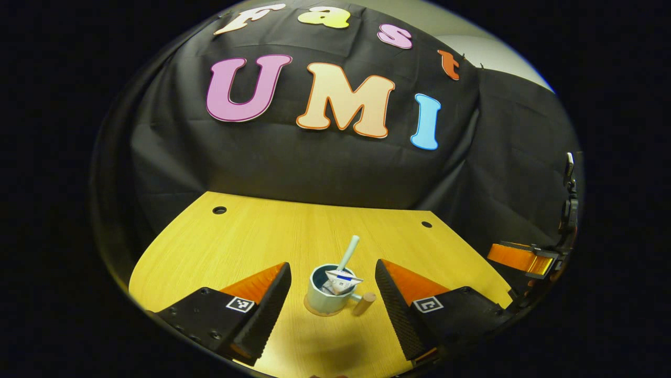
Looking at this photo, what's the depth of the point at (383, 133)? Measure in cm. The camera is 60.0 centimeters from the point at (383, 133).
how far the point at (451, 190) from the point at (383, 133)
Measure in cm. Just about 52.2 centimeters.
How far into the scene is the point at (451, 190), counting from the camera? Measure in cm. That's 75.1 centimeters.
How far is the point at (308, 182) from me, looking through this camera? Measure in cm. Approximately 64.4 centimeters.
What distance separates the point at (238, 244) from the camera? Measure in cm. Looks like 37.7 centimeters.
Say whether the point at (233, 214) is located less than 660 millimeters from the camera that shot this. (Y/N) Y.
